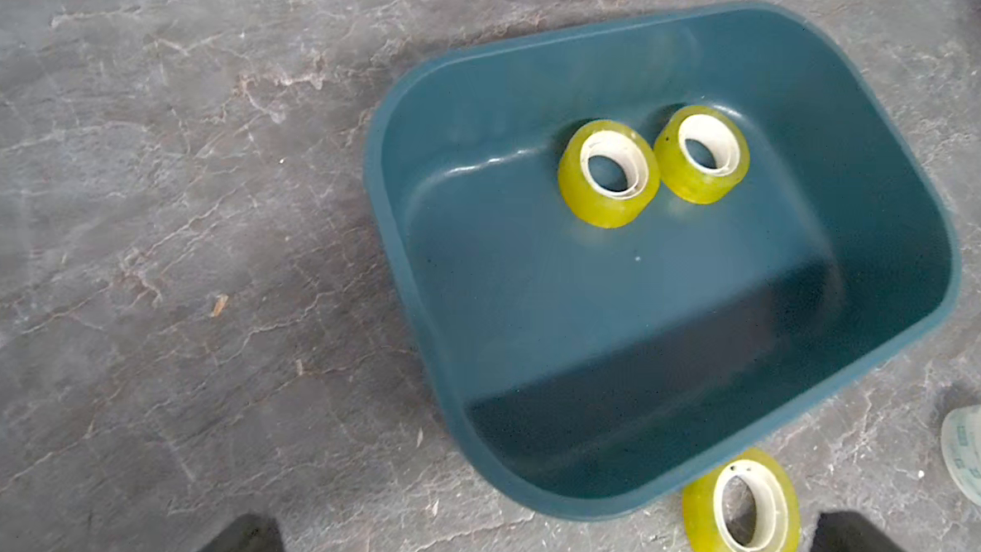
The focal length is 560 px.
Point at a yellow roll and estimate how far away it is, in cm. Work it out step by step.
Position in the image: (700, 123)
Endpoints: (667, 122), (732, 187)
Size in the image = √((732 - 667)² + (187 - 122)²) = 92 px
Actual size ≈ 4.6 cm
Depth = focal length × actual size / size in the image = 560 × 4.6 / 92 = 28.0 cm
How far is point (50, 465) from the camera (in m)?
0.187
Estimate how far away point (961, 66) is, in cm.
42.5
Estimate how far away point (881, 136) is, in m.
0.274
